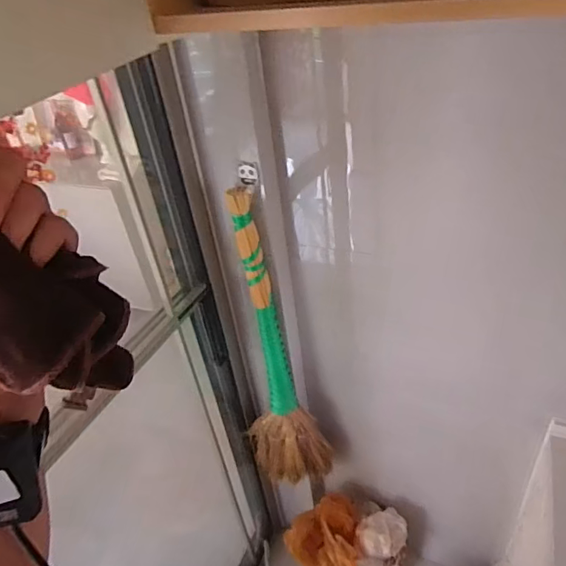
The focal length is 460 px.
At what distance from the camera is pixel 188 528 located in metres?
1.742

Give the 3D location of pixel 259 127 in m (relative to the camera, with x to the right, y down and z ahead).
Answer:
(-0.041, -0.288, 0.851)

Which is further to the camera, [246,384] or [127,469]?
[127,469]

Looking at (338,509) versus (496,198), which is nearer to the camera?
(496,198)

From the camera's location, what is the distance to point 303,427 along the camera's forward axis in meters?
1.229

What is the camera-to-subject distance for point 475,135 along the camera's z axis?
1217 mm

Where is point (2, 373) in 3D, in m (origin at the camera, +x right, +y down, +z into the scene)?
(-0.155, 0.051, 0.267)

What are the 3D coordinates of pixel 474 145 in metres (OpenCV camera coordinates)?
(0.530, -0.379, 1.226)

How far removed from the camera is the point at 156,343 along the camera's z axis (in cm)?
93.2

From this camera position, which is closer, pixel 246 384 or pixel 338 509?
pixel 246 384

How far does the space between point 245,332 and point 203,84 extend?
1.924 ft

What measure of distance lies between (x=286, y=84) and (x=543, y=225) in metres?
0.829

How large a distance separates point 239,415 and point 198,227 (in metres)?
0.573

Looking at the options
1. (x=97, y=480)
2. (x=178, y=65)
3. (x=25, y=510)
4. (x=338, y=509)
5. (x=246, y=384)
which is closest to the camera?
(x=25, y=510)

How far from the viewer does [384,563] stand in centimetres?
131.6

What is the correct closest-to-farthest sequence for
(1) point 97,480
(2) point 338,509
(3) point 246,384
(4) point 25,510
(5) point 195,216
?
1. (4) point 25,510
2. (5) point 195,216
3. (3) point 246,384
4. (2) point 338,509
5. (1) point 97,480

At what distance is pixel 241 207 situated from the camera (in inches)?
35.46

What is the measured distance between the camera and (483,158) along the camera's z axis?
1217mm

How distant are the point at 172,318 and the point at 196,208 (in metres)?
0.229

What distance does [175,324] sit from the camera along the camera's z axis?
0.958m

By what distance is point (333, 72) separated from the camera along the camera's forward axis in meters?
1.543

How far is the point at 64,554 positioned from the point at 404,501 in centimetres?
109.5

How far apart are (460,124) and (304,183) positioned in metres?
0.500
